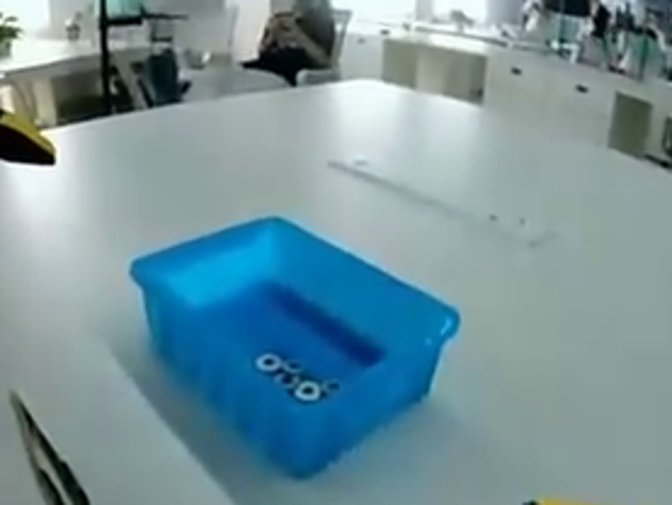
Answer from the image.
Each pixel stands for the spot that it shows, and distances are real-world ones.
**I want to know how far the spot at (665, 144) is from the spot at (500, 447).**
Roughly 130.7 in

**Range to the spot at (78, 40)?**
Roughly 100.1 in

**Determine whether the spot at (665, 144) or the spot at (500, 447) is closer to the camera.**
The spot at (500, 447)

**camera to the spot at (212, 171) distance pls**
Roughly 24.1 in

**Camera distance of the spot at (510, 168)?**
Roughly 28.3 in

**how far away is the spot at (103, 156) from the camera in this shot**
Roughly 25.8 in

